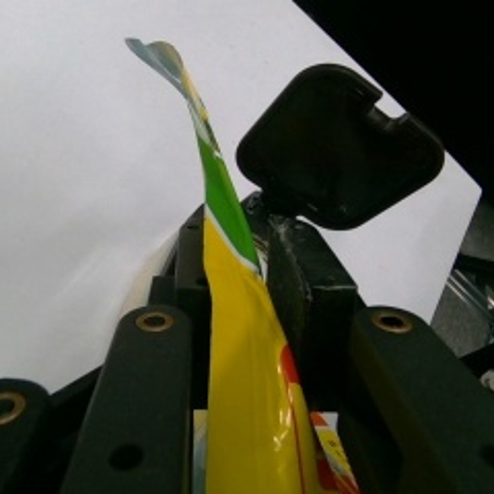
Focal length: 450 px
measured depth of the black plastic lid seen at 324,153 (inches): 7.7
